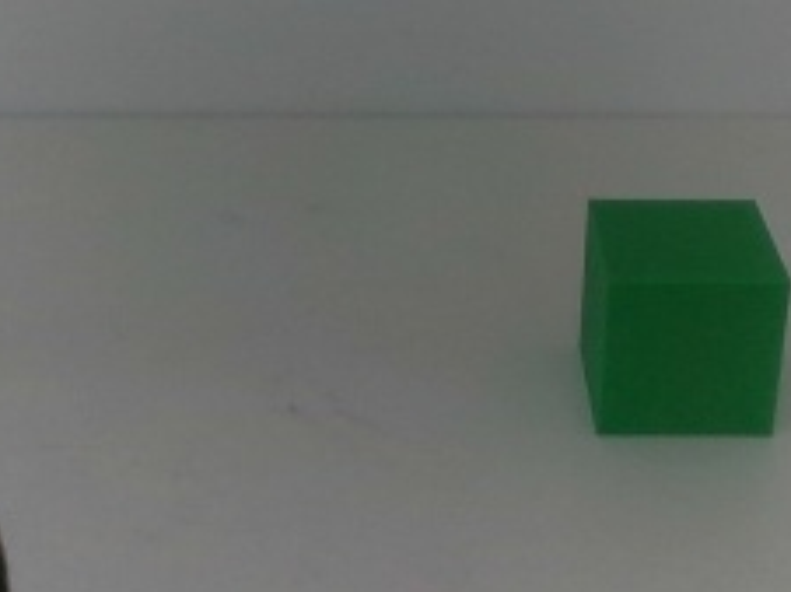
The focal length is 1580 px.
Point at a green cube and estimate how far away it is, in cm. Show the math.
Position in the image: (680, 317)
Endpoints: (686, 201), (686, 436)
Span in the image = 436 - 201 = 235 px
Real span: about 6.8 cm
Distance = focal length * real span / span in the image = 1580 * 6.8 / 235 = 45.7 cm
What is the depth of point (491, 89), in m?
0.666
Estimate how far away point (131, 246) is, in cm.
53.6
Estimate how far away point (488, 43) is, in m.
0.658
